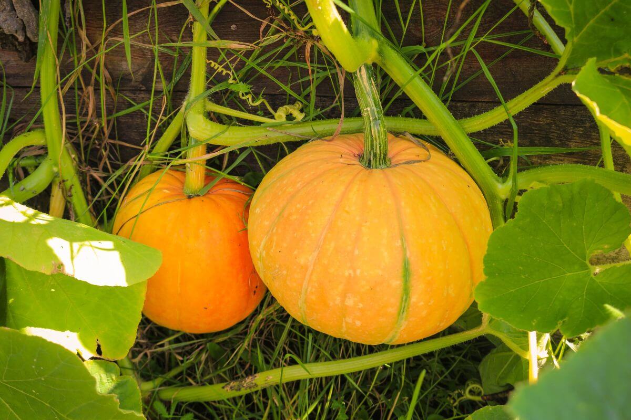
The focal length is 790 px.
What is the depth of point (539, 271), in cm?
75.3
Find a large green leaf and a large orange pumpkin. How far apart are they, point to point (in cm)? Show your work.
Large green leaf: at (75, 310), depth ≈ 87.1 cm
Large orange pumpkin: at (369, 240), depth ≈ 79.8 cm
Gap across the image ≈ 33.1 cm
Depth gap = 87.1 − 79.8 = 7.3 cm
Straight-line distance = √(gap across the image² + depth gap²) = √(33.1² + 7.3²) = 33.9 cm
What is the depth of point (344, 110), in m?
0.969
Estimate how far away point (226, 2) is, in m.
0.963
